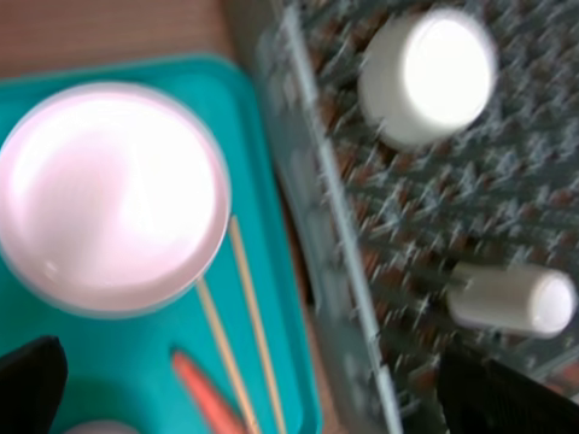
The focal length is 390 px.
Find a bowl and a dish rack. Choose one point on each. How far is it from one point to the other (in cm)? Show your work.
Bowl: at (111, 185), depth ≈ 33.3 cm
Dish rack: at (515, 193), depth ≈ 44.9 cm
Gap across the image ≈ 42.4 cm
Depth gap = 44.9 − 33.3 = 11.6 cm
Total distance = √(gap across the image² + depth gap²) = √(42.4² + 11.6²) = 44.0 cm
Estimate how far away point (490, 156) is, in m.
0.433
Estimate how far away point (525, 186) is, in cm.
45.2
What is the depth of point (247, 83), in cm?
35.0
